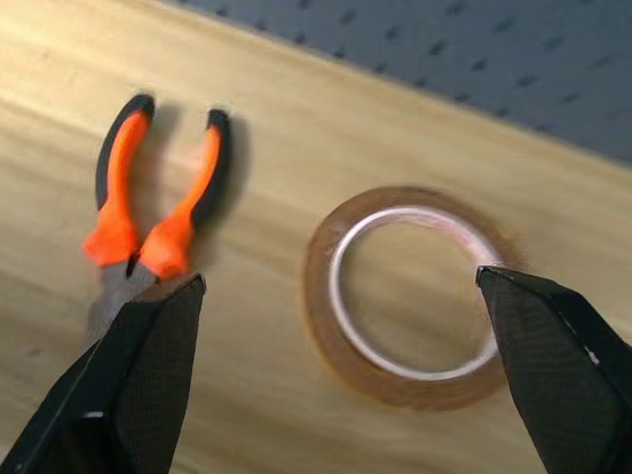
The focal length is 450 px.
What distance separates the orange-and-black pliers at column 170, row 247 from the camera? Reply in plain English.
Relative to the camera, the orange-and-black pliers at column 170, row 247 sits at a depth of 18.2 centimeters.

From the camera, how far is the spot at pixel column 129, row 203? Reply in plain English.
The camera sees the spot at pixel column 129, row 203 at a depth of 20.1 centimeters.

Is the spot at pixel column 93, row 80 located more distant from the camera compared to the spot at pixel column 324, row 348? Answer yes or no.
yes

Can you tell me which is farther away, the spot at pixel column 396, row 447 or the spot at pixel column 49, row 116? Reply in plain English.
Between the spot at pixel column 396, row 447 and the spot at pixel column 49, row 116, the one lying at greater depth is the spot at pixel column 49, row 116.

